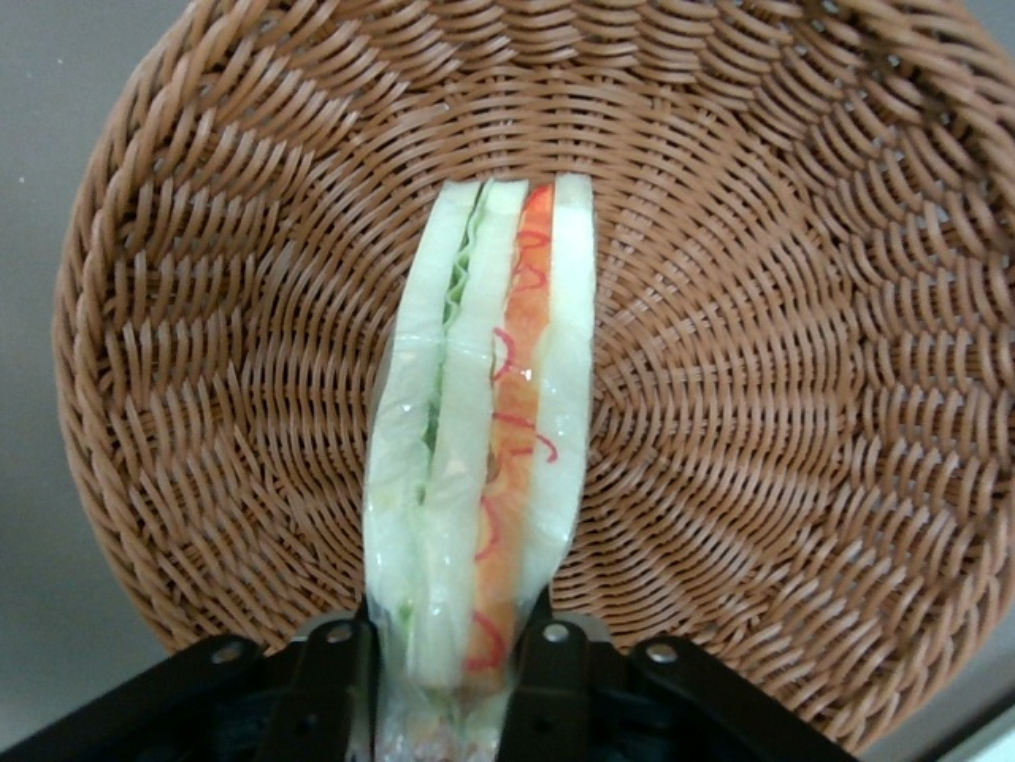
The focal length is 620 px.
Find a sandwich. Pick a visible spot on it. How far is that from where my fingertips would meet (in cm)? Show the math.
Where the fingertips would meet: pixel (466, 586), depth ≈ 16.3 cm
Sandwich: pixel (484, 461), depth ≈ 13.6 cm
Ahead = object depth − fingertip depth = 13.6 − 16.3 = -2.7 cm
Right of the fingertips ≈ 0.6 cm
Down from the fingertips ≈ -3.7 cm
Straight-line distance = √(ahead² + right² + down²) = √((-2.7)² + 0.6² + (-3.7)²) = 4.6 cm
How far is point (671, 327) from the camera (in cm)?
20.7
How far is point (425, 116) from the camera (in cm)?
19.7
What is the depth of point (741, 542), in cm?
22.5
